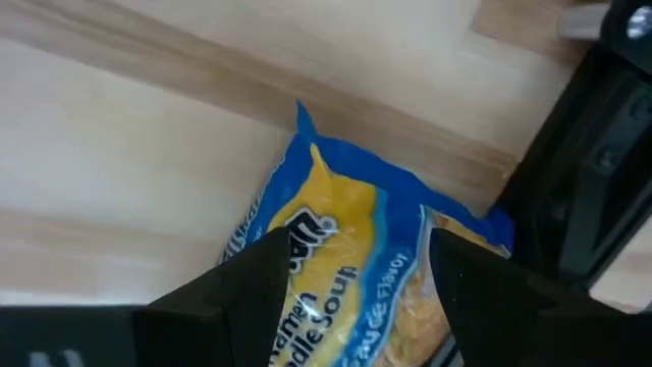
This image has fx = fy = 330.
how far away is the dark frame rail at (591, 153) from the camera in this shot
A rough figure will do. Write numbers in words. one hundred thirty-seven millimetres
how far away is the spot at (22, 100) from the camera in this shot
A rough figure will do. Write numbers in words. one hundred one millimetres
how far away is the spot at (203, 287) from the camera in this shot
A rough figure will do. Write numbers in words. sixty-six millimetres
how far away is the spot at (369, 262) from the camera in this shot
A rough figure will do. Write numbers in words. one hundred twenty-one millimetres
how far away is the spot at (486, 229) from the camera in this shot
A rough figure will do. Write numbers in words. one hundred forty-seven millimetres
